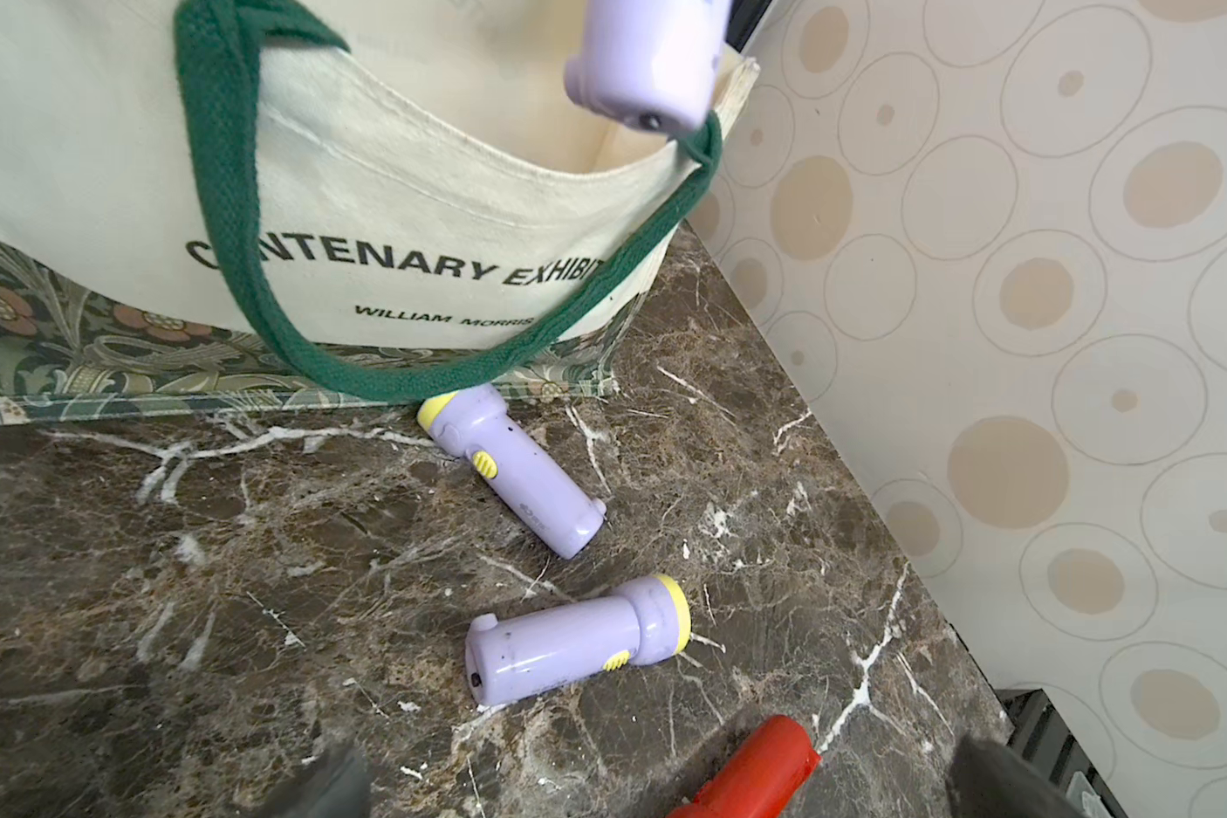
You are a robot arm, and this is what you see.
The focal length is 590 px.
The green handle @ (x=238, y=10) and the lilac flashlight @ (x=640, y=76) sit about 96 millimetres from each other.
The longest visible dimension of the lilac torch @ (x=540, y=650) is 121 millimetres.
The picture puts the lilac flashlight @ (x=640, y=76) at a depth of 162 millimetres.
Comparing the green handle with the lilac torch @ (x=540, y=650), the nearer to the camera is the green handle.
